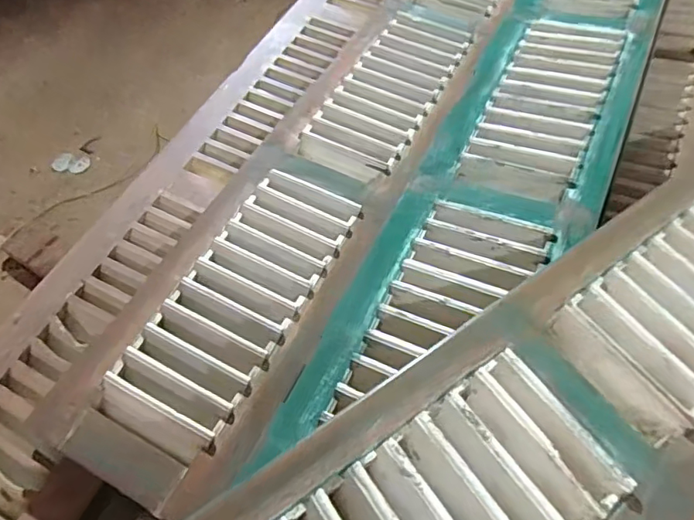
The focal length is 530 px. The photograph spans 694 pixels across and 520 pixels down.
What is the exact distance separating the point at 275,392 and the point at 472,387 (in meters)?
0.270

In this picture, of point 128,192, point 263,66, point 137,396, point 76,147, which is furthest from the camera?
point 76,147

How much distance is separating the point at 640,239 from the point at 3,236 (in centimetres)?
205.7

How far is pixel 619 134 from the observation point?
865mm

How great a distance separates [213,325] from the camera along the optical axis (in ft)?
2.500

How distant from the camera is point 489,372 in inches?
22.92

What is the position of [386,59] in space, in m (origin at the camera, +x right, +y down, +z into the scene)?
(0.081, -0.422, 1.110)

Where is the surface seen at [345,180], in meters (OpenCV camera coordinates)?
(-0.004, -0.141, 0.931)

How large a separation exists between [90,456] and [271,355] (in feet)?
0.855

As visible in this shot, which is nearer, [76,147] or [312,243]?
[312,243]

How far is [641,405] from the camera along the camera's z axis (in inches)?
23.07

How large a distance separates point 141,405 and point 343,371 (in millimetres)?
277

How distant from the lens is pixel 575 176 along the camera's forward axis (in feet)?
2.696

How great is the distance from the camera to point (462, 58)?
1122 millimetres

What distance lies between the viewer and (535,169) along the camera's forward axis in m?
0.840

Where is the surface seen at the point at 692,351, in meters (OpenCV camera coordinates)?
(0.384, 0.101, 0.616)

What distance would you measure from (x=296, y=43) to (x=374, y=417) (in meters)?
0.908

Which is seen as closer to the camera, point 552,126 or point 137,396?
point 137,396

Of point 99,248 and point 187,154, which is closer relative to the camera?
point 99,248

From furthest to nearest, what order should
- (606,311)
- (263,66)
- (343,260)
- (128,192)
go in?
(263,66)
(128,192)
(343,260)
(606,311)

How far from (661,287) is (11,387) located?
2.947ft

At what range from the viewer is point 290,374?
72.5 cm

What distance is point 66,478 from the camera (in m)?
0.688
